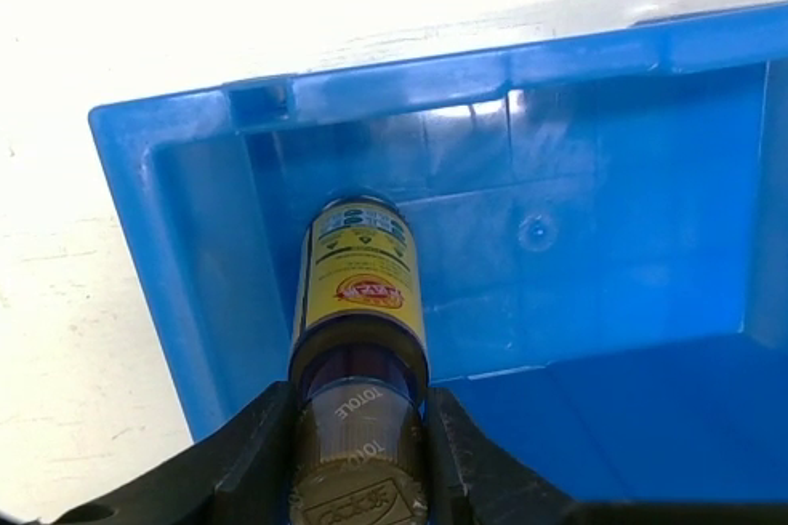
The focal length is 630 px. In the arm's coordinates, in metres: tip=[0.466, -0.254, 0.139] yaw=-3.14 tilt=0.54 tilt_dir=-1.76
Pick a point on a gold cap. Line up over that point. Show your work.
Gold cap: pixel (357, 500)
Going straight down, the gripper lands at: (360, 399)
Error right in the image ≈ -0.003 m
Error up in the image ≈ -0.002 m
Image right, in the arm's axes = (cos(yaw), sin(yaw)) = (cos(-3.14), sin(-3.14)) = (-1.000, -0.002)
Image up, in the arm's axes = (-sin(yaw), cos(yaw)) = (0.002, -1.000)
Move = error right × image right + error up × image up = -0.003 × (-1.000, -0.002) + (-0.002) × (0.002, -1.000) = (0.003, 0.002) m
Target = tip + move = (0.466, -0.254) + (0.003, 0.002) = (0.469, -0.252) m
Length of the move = √(0.003² + 0.002²) = 0.004 m
Already lined up (within 0.02 m)? 0.004 < 0.02, so yes
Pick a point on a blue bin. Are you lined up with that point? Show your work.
Blue bin: pixel (646, 207)
Going straight down, the gripper lands at: (360, 399)
Error right in the image ≈ 0.127 m
Error up in the image ≈ 0.025 m
Image right, in the arm's axes = (cos(yaw), sin(yaw)) = (cos(-3.14), sin(-3.14)) = (-1.000, -0.002)
Image up, in the arm's axes = (-sin(yaw), cos(yaw)) = (0.002, -1.000)
Move = error right × image right + error up × image up = 0.127 × (-1.000, -0.002) + 0.025 × (0.002, -1.000) = (-0.127, -0.025) m
Target = tip + move = (0.466, -0.254) + (-0.127, -0.025) = (0.339, -0.279) m
Length of the move = √((-0.127)² + (-0.025)²) = 0.129 m
Lined up (within 0.02 m)? 0.129 ≥ 0.02, so no
